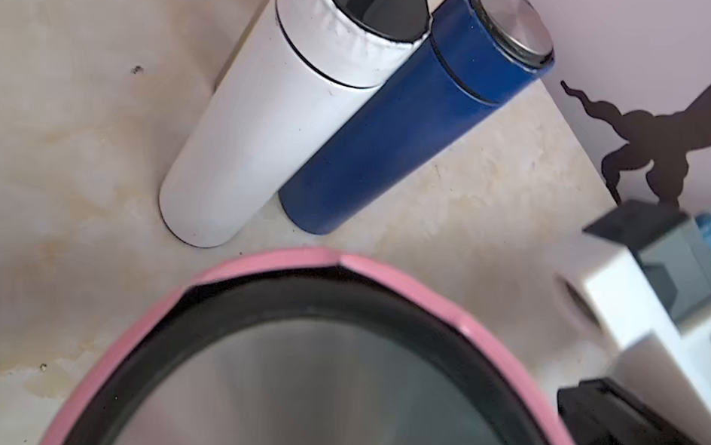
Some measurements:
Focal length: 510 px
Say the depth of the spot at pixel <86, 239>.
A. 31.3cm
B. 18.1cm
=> A
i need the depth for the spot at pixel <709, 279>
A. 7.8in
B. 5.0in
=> A
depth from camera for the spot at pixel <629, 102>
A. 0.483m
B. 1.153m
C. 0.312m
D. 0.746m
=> D
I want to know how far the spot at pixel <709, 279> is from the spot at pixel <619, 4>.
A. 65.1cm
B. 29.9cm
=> A
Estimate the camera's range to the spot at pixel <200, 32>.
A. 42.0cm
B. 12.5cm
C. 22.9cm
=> A
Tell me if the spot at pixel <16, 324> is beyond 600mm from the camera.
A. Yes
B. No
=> B
